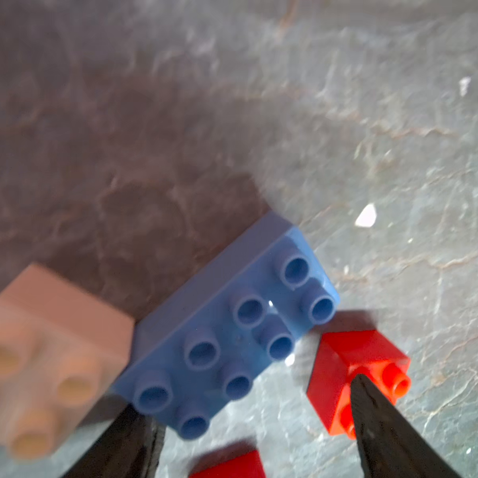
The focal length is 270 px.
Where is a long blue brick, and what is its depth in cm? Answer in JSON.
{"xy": [230, 324], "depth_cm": 7.6}
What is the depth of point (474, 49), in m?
0.100
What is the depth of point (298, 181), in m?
0.092
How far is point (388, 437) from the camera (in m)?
0.069
